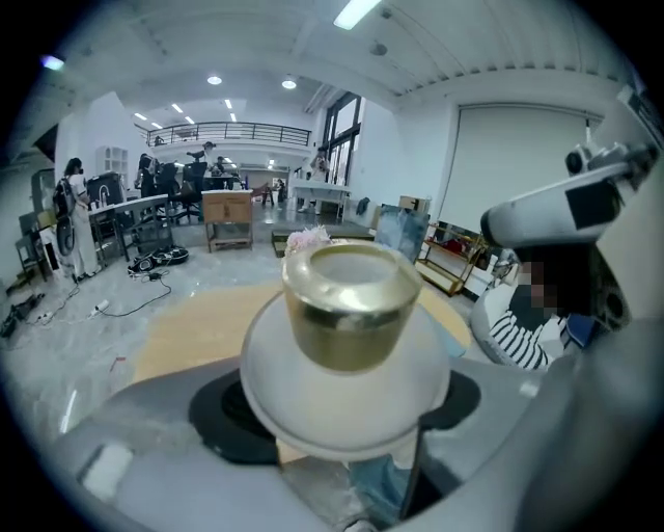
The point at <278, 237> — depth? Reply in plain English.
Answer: Maybe 6.5 feet.
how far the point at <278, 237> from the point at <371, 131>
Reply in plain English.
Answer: About 9.2 feet, straight-line.
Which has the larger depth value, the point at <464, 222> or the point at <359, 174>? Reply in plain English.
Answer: The point at <359, 174> lies farther out.
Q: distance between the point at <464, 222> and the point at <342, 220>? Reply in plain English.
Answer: About 7.3 feet, straight-line.
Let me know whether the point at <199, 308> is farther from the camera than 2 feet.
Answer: no
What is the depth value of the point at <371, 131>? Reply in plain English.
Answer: Around 8.1 feet.
